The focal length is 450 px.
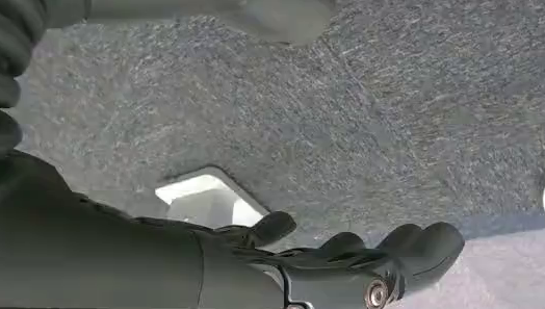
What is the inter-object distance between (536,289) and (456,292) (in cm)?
23.0

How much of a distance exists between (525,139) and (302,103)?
0.462 m

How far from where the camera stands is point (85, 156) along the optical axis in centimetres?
146.8

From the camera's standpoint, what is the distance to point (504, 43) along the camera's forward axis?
700 mm

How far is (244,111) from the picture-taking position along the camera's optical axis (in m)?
1.057

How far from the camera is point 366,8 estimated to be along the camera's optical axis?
75.2 cm

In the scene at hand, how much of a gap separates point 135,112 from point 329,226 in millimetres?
599

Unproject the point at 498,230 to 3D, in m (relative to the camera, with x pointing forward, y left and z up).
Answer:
(1.031, -0.552, -0.186)

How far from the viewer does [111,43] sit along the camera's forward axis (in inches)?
41.23

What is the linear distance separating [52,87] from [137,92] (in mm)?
266

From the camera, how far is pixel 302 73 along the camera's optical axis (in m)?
0.911

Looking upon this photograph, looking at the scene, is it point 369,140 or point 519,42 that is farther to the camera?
point 369,140

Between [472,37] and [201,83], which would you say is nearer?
[472,37]

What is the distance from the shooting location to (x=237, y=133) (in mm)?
1124

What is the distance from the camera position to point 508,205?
960 mm

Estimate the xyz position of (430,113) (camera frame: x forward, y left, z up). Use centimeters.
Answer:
(86.5, -31.4, 8.1)

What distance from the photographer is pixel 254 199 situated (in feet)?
4.296

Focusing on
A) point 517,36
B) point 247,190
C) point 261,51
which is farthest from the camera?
point 247,190

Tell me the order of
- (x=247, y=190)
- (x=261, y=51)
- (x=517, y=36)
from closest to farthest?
(x=517, y=36), (x=261, y=51), (x=247, y=190)

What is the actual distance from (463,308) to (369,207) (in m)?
0.527

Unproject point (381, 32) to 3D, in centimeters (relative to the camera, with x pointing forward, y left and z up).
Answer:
(77.7, -19.2, 21.5)

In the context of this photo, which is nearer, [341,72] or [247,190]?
[341,72]

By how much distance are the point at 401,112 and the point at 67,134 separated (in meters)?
1.004
